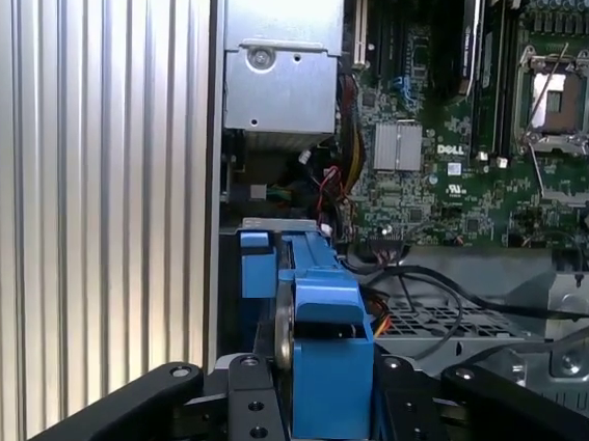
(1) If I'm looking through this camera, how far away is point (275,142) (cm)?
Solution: about 28.9cm
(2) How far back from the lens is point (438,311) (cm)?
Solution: about 39.0cm
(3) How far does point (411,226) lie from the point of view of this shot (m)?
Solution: about 0.397m
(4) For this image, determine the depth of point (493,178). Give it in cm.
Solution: about 40.1cm
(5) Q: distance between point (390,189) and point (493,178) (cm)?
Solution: about 10.4cm
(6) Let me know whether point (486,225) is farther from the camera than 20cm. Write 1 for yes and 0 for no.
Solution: 1
